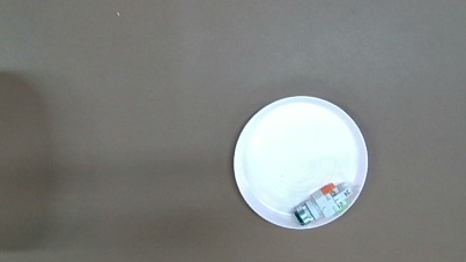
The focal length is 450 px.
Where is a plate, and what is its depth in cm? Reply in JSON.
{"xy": [301, 143], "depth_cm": 62.6}
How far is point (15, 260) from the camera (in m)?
0.642
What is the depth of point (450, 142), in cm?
63.2
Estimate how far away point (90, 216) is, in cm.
63.7
